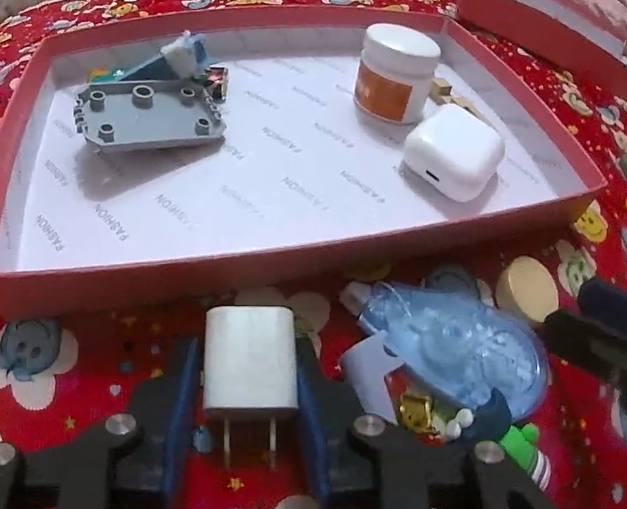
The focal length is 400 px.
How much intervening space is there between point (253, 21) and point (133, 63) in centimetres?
7.8

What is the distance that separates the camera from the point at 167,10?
0.315 m

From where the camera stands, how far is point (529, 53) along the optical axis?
0.372 m

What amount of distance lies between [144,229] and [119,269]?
0.153ft

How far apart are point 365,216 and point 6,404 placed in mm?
154

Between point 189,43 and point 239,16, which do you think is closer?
point 189,43

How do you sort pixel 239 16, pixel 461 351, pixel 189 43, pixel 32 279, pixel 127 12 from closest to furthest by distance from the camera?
1. pixel 32 279
2. pixel 461 351
3. pixel 189 43
4. pixel 239 16
5. pixel 127 12

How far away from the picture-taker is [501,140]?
0.182 metres

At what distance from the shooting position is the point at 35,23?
0.316 meters

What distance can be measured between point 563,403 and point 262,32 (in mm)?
255

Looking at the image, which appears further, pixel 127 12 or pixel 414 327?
pixel 127 12

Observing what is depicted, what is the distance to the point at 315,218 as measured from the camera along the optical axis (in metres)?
0.160

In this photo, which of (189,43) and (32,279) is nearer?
(32,279)

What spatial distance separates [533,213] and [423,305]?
0.069 metres

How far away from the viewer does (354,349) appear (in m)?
0.118

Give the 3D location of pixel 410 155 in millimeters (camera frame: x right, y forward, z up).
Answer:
(45, 175, 44)

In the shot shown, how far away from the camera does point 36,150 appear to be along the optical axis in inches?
6.18

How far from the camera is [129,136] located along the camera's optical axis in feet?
0.499

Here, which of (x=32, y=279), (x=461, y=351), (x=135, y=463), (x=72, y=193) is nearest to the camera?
(x=135, y=463)

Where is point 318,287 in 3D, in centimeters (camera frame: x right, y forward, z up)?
(0.2, 14.3, -1.2)

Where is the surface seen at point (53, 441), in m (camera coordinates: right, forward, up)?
(-0.079, 0.097, -0.061)

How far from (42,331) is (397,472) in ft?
0.398

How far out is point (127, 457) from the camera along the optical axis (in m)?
0.066
